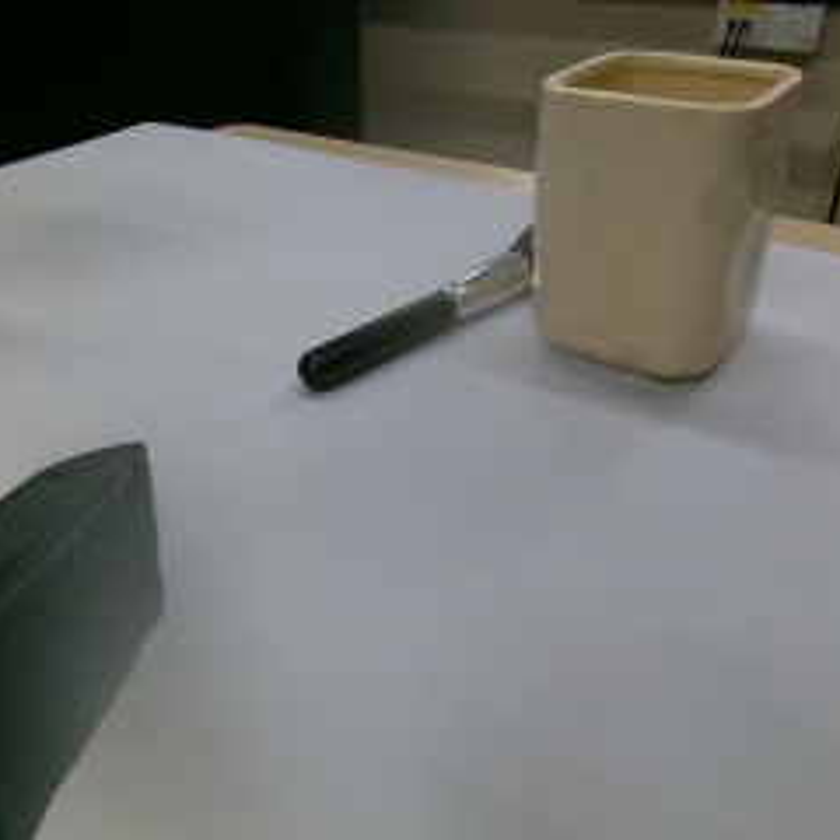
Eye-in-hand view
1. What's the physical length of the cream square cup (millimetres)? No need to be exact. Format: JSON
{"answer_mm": 133}
